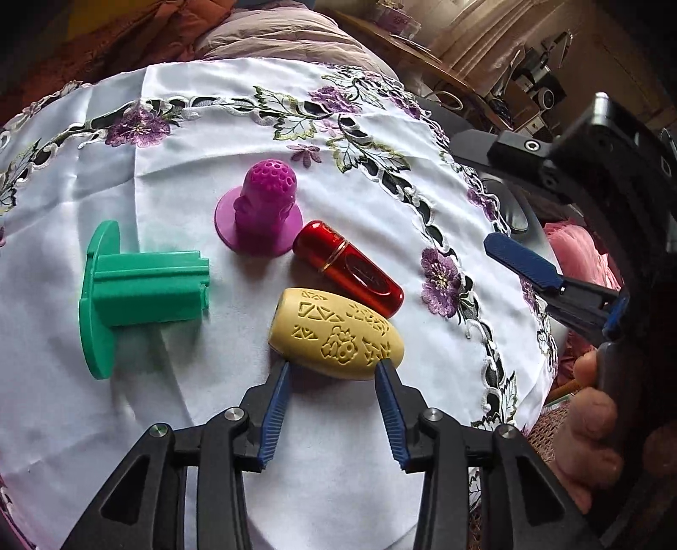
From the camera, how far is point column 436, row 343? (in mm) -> Its depth is about 176 millimeters.
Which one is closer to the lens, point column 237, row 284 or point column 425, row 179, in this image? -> It's point column 237, row 284.
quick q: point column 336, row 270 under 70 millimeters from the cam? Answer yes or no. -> No
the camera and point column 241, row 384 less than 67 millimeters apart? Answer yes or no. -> No
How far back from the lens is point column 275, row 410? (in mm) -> Approximately 86 millimeters.
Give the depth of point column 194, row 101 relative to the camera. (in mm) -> Roughly 161 millimeters.
